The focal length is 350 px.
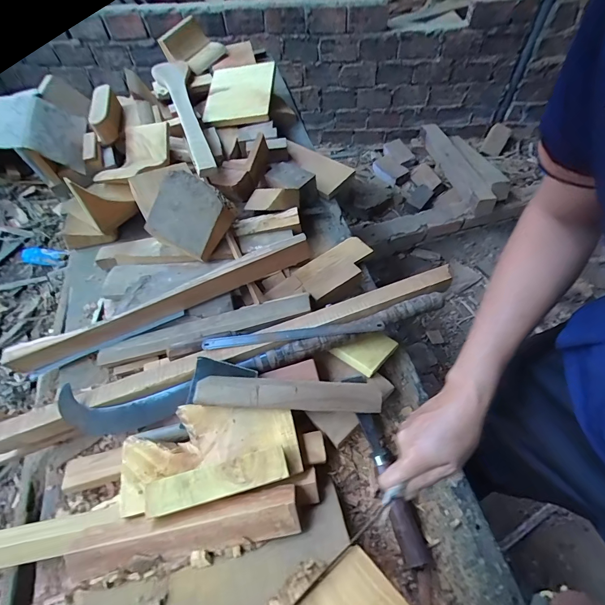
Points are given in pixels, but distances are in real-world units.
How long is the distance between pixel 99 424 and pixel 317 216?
0.613 metres

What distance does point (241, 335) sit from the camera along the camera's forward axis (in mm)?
606

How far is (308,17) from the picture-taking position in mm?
1629

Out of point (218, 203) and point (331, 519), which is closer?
point (331, 519)

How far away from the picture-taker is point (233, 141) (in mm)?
1015

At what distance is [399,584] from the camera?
1.528ft

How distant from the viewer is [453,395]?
37.9 cm

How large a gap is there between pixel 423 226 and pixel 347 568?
1.404 meters

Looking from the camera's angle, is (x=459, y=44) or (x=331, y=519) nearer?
(x=331, y=519)

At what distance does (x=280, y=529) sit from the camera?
0.434 meters

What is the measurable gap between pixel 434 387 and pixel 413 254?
2.089 ft

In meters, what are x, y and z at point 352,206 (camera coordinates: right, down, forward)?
(0.246, -0.471, 1.737)

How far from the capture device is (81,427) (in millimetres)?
539

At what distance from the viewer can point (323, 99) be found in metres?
1.879

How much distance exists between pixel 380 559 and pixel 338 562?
0.634 feet

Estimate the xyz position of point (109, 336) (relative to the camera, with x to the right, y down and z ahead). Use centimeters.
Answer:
(-36.5, 6.5, 66.8)

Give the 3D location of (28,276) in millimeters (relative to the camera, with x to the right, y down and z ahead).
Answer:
(-1151, -108, 1483)

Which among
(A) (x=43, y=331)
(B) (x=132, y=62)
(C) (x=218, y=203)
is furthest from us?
(B) (x=132, y=62)

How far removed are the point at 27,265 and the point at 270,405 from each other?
1.544 meters

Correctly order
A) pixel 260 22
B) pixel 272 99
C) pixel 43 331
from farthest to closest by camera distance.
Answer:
pixel 260 22, pixel 43 331, pixel 272 99

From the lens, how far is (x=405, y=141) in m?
1.993

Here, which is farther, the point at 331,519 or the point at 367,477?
the point at 367,477

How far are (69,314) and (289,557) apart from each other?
2.169 feet
